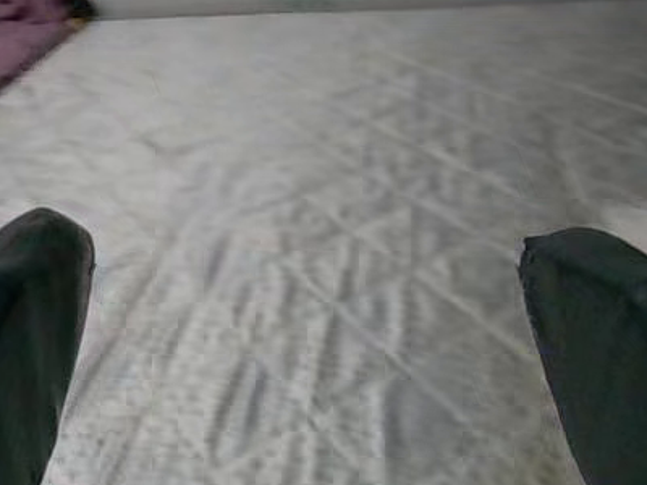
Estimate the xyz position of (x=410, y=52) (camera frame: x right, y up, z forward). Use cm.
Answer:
(14.3, 31.8, 110.5)

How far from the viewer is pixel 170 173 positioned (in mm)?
865

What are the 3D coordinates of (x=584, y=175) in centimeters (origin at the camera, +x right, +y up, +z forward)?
(30.5, 8.0, 80.4)

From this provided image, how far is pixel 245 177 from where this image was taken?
0.849 meters

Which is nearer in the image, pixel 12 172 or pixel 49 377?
pixel 49 377

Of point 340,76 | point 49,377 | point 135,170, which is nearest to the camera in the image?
point 49,377

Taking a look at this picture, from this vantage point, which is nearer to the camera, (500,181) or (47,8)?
(500,181)

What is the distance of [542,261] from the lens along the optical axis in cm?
10.1

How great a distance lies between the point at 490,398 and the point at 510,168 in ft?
1.143

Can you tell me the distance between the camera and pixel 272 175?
84.5 cm

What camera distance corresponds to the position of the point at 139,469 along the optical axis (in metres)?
0.524

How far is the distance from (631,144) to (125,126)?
699 millimetres

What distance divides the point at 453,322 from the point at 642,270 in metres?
0.562

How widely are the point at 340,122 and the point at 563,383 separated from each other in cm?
86.5

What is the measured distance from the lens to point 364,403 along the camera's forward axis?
56.8cm

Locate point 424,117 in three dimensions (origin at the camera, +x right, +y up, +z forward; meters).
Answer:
(0.140, 0.176, 0.935)

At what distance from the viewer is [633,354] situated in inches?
3.11

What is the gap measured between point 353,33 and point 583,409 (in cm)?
117.2

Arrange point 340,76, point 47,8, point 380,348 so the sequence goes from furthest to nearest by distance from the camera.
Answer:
point 47,8 > point 340,76 > point 380,348

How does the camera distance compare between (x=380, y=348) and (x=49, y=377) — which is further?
(x=380, y=348)

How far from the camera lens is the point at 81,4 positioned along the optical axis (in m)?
1.349

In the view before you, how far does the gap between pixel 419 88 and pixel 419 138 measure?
146mm

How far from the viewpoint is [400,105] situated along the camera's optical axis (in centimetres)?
96.5
